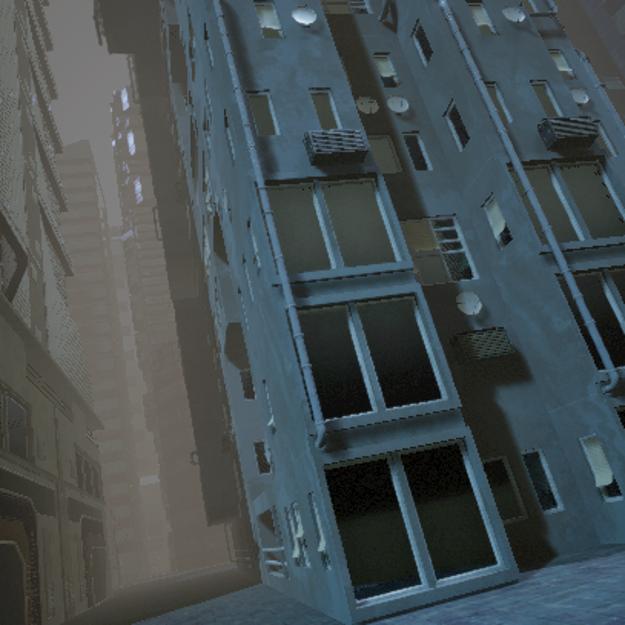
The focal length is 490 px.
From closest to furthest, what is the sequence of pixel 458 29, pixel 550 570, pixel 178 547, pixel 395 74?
pixel 550 570 < pixel 458 29 < pixel 395 74 < pixel 178 547

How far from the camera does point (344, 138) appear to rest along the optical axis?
11.3m

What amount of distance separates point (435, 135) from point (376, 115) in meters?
1.72

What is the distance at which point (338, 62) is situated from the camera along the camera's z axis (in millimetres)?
12904

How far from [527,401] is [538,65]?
9.06 m

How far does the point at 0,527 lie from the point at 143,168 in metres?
70.3

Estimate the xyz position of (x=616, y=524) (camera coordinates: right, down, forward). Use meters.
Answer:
(6.02, 4.28, 9.91)

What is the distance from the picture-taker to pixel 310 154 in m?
11.2

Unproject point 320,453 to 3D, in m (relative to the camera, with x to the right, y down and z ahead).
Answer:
(0.11, 2.48, 8.36)

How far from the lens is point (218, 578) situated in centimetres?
2603

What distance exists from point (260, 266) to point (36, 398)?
15.9m

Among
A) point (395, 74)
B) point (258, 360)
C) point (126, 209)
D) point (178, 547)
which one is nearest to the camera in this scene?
point (258, 360)

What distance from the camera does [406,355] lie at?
9771 mm

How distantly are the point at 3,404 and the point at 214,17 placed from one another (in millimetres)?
14704

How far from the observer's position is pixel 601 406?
1009cm

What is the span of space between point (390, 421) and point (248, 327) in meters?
5.84

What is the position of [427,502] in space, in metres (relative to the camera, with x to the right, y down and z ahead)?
(2.00, 3.38, 8.52)

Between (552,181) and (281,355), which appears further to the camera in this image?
(552,181)

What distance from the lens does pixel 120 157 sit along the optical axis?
80.4 metres

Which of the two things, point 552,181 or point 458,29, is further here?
point 458,29

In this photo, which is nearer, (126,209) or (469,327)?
(469,327)

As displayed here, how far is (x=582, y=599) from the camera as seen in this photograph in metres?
6.20

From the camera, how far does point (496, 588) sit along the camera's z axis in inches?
311
